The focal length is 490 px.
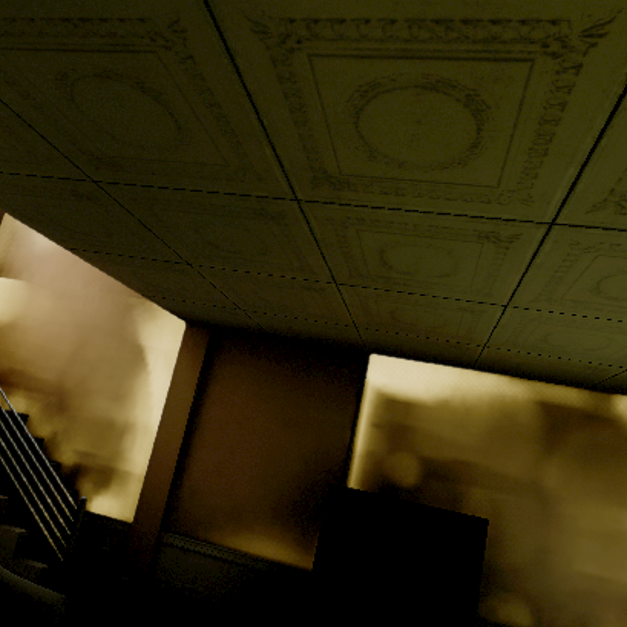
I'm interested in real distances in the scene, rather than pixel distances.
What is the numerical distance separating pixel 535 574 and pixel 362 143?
159 inches

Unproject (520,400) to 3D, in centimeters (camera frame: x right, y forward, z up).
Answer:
(191, 445, -81)

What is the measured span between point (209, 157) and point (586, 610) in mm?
4470

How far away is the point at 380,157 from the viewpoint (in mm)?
1670

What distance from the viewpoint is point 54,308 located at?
19.0ft

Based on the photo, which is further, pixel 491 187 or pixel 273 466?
pixel 273 466

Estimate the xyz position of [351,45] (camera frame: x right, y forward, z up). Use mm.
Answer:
(96, 1251, 661)

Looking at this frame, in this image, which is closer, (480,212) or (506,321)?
(480,212)

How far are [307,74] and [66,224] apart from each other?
7.27ft

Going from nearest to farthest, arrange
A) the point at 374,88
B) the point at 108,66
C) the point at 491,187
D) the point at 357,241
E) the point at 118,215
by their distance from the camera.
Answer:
the point at 374,88, the point at 108,66, the point at 491,187, the point at 357,241, the point at 118,215

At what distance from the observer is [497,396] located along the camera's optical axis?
4501 millimetres

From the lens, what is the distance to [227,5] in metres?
1.22

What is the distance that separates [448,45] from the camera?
3.89 feet

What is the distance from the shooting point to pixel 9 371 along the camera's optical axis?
5680 mm

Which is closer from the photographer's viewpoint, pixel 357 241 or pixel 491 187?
pixel 491 187

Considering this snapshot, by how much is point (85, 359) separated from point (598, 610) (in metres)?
5.51

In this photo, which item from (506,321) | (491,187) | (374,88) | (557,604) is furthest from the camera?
(557,604)

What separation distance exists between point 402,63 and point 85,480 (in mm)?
5215

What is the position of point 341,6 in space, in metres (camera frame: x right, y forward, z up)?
(0.06, 1.15, 0.69)

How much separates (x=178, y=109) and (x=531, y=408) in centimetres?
398

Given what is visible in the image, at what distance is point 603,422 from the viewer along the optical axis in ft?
14.0

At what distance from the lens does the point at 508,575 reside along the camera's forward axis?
4.05m

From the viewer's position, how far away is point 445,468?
4.41 m
